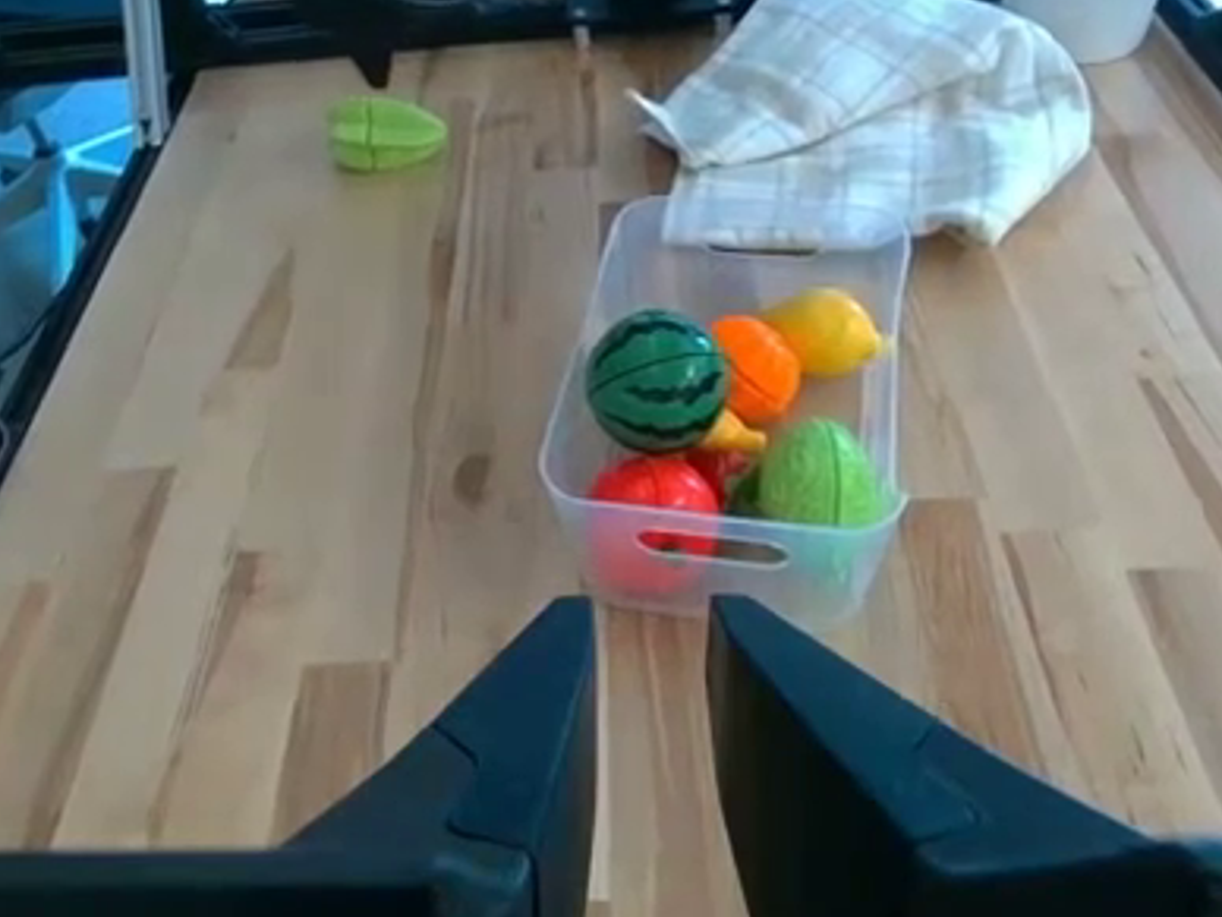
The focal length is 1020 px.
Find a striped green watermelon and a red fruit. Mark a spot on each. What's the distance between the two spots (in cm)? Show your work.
Striped green watermelon: at (656, 376), depth ≈ 40.9 cm
Red fruit: at (656, 480), depth ≈ 41.5 cm
Gap across the image ≈ 4.2 cm
Depth gap = 41.5 − 40.9 = 0.6 cm
Straight-line distance = √(gap across the image² + depth gap²) = √(4.2² + 0.6²) = 4.2 cm
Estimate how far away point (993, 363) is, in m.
0.51
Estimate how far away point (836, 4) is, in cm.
64.7
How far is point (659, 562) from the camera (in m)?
0.41
